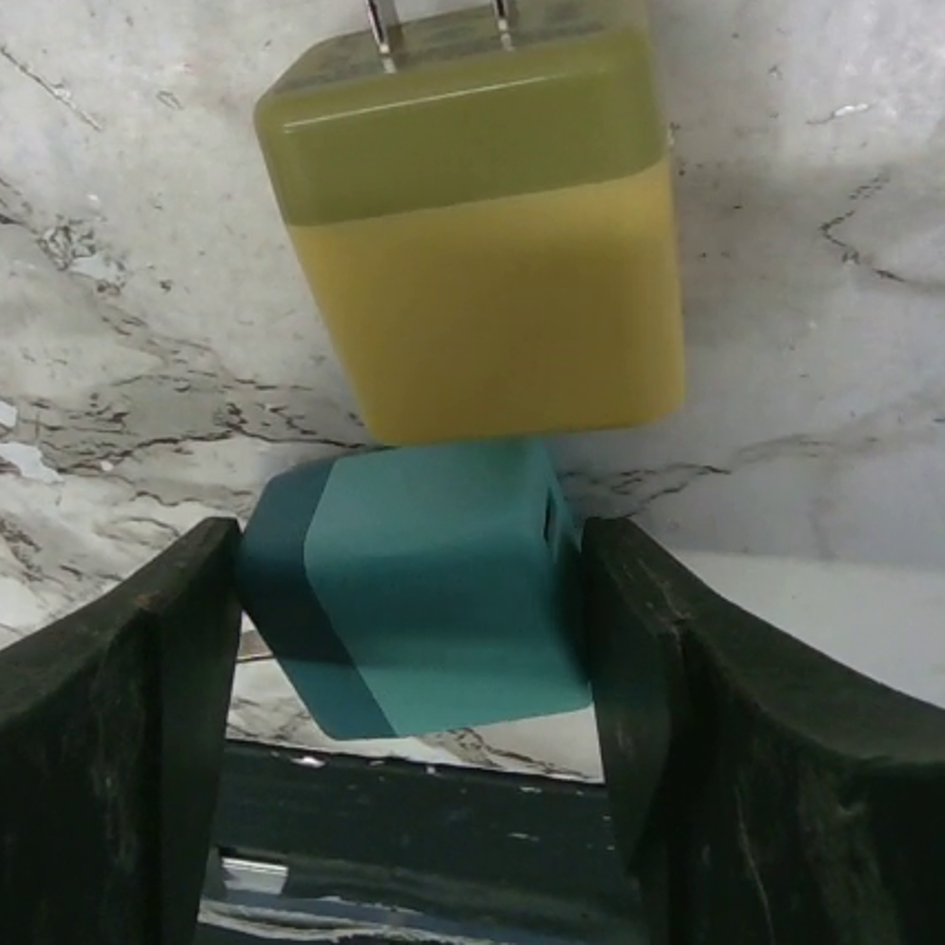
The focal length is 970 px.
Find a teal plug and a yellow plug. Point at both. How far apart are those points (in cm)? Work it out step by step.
Teal plug: pixel (411, 544), depth: about 13.1 cm
Yellow plug: pixel (464, 145), depth: about 9.4 cm
Difference in the image plane: about 4.4 cm
Depth difference = 13.1 - 9.4 = 3.7 cm
Straight-line distance = sqrt(difference in the image plane^2 + depth difference^2) = sqrt(4.4^2 + 3.7^2) = 5.7 cm
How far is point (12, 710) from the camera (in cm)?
7.7
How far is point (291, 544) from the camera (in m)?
0.135
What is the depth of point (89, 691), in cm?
8.6
